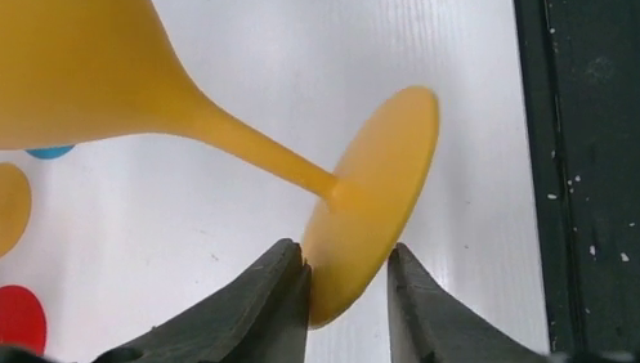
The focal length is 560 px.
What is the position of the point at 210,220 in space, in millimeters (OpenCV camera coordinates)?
(-69, 25, 363)

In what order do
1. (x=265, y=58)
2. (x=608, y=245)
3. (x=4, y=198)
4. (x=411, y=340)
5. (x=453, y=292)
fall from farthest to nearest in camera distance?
(x=4, y=198)
(x=265, y=58)
(x=453, y=292)
(x=608, y=245)
(x=411, y=340)

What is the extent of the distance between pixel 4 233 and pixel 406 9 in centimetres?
33.1

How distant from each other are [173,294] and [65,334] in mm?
89

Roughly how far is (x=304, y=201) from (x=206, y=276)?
3.10 inches

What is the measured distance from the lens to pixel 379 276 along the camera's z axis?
312mm

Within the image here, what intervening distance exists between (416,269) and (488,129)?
0.678 feet

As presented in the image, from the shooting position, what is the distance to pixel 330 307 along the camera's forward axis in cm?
13.0

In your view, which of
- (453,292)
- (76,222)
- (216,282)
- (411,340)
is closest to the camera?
(411,340)

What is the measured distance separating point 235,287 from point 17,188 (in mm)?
386

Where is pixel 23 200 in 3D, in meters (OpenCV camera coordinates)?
(-0.218, 0.014, 0.428)

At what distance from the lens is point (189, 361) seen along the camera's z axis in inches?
2.81

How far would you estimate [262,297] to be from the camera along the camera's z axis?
0.101m

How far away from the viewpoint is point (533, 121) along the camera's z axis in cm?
29.6

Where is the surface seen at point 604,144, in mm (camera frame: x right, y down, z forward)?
(147, -19, 278)

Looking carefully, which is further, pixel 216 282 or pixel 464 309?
pixel 216 282

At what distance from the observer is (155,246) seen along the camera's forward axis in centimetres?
37.5

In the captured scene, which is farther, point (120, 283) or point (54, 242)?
point (54, 242)

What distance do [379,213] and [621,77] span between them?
0.218 m

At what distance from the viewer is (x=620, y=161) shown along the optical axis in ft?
0.896

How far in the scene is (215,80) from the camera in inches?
15.19

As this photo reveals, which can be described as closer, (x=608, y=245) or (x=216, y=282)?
(x=608, y=245)

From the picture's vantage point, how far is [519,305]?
27.9cm
